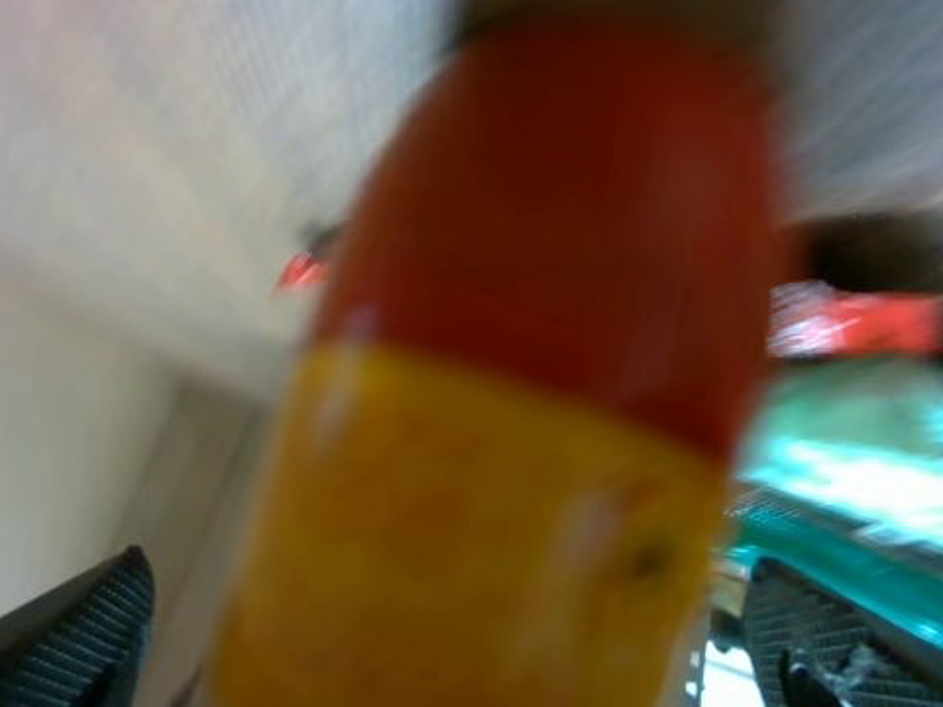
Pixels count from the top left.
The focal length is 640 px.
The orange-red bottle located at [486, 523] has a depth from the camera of 0.055m.
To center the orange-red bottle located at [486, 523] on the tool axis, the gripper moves 0.004m right and 0.035m up.
